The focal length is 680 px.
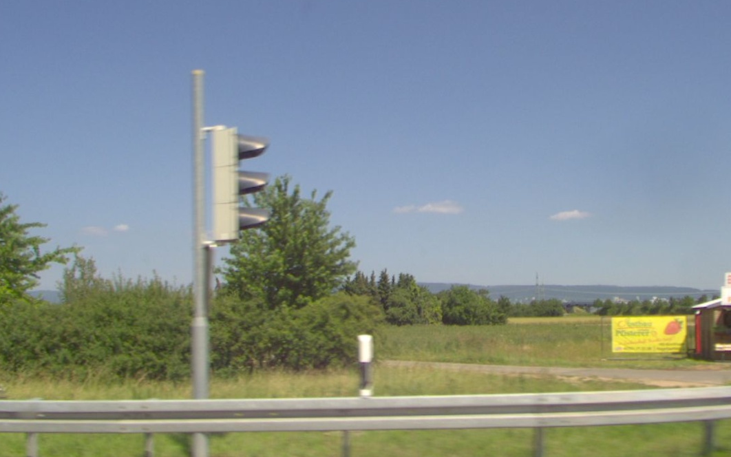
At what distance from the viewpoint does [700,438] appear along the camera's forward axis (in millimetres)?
8247

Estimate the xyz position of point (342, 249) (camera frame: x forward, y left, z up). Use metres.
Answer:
(21.61, 0.73, -0.66)

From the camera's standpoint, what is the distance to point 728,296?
27.1m

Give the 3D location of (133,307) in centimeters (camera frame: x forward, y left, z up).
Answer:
(1968, 679, -223)

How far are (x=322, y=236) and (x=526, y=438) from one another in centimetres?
1363

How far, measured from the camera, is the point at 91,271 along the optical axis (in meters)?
31.4

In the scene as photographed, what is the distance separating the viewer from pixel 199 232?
7132mm

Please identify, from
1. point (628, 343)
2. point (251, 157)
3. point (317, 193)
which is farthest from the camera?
point (628, 343)

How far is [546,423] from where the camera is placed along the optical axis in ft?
20.2

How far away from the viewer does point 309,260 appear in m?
21.7

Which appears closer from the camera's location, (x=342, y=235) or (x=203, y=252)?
(x=203, y=252)

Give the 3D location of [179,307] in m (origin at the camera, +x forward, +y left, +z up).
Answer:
(19.92, 5.51, -2.26)

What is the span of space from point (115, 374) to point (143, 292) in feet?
9.90

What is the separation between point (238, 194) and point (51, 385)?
1186 cm

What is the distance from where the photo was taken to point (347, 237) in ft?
75.5

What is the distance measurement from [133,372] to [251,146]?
13.6 meters

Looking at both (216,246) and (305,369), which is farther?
(305,369)

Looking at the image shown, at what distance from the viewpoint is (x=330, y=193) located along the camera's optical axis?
22.5m

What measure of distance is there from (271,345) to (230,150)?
13.3m

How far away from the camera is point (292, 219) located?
21.7 metres

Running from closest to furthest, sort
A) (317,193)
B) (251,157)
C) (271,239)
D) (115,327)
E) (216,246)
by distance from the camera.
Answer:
(216,246), (251,157), (115,327), (271,239), (317,193)

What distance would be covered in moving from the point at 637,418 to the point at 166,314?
15363 mm

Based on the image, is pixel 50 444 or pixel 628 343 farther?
pixel 628 343
